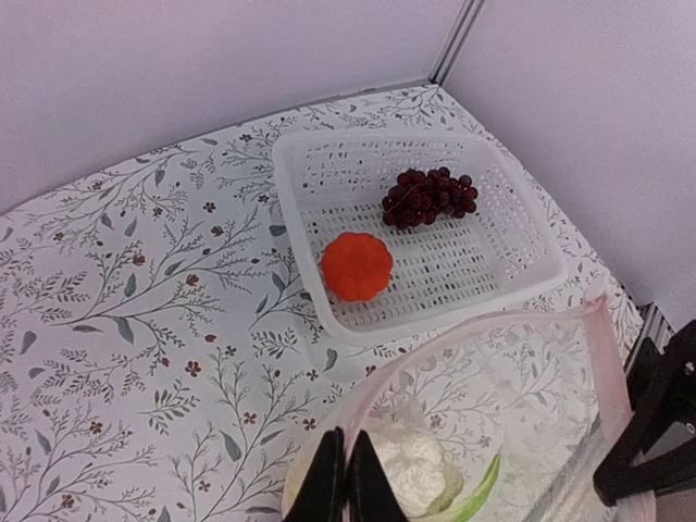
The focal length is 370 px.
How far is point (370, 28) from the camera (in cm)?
57.7
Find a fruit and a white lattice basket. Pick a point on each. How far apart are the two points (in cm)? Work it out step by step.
Fruit: at (356, 261), depth ≈ 39.8 cm
White lattice basket: at (484, 261), depth ≈ 53.4 cm
Difference in the image plane ≈ 19.9 cm
Depth difference = 53.4 − 39.8 = 13.6 cm
Distance = √(difference in the image plane² + depth difference²) = √(19.9² + 13.6²) = 24.1 cm
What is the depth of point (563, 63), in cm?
58.0
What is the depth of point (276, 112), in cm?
61.4
